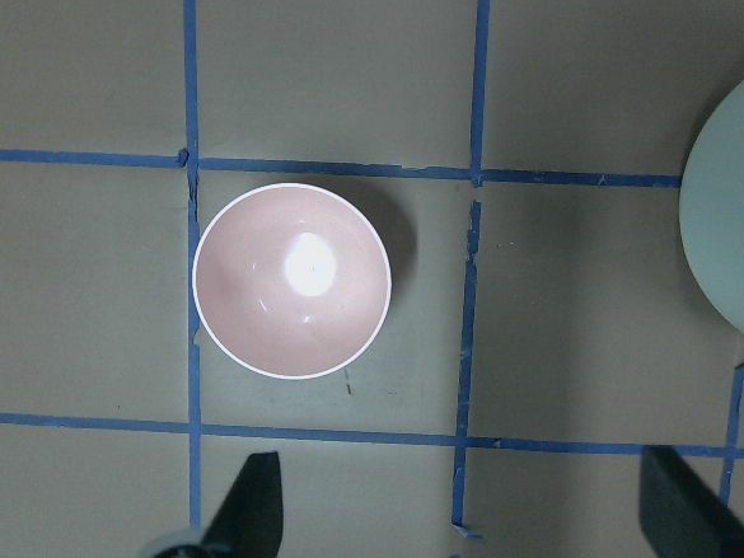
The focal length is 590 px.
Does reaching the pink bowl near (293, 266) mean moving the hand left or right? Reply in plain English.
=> Looks like left.
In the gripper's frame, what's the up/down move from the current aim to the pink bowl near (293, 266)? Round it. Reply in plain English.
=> Target offset 1 cm up.
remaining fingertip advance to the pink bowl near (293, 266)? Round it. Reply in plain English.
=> About 35 cm along the axis.
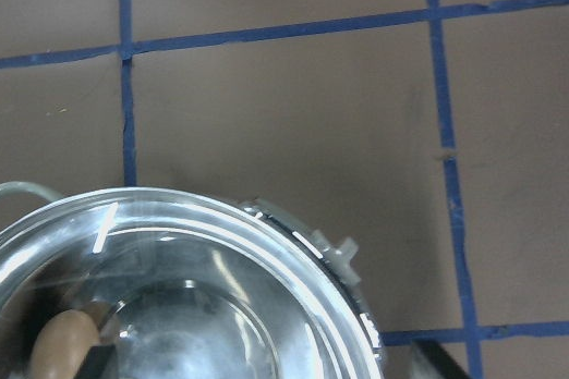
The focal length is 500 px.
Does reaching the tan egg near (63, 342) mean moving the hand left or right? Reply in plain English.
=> Looks like left.
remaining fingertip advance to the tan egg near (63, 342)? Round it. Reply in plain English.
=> About 15 cm along the axis.
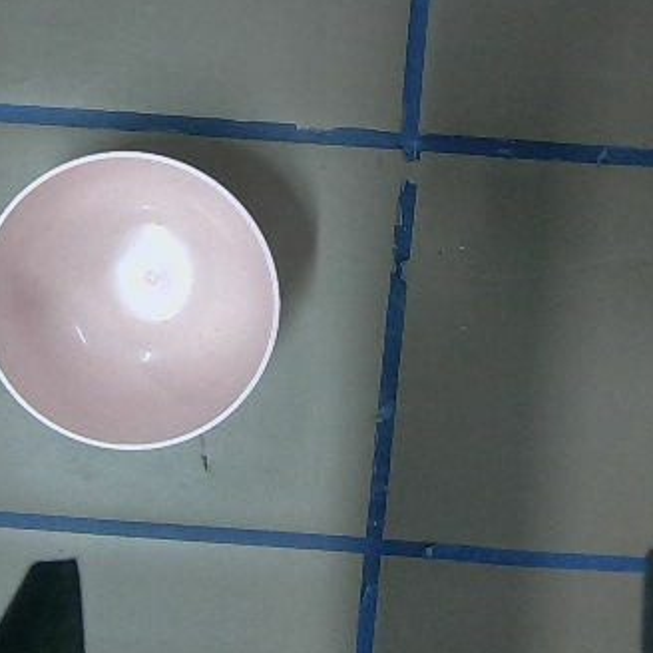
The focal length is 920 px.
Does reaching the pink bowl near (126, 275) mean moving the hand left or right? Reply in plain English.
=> Looks like left.
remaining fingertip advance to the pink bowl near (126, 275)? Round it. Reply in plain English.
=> About 36 cm along the axis.
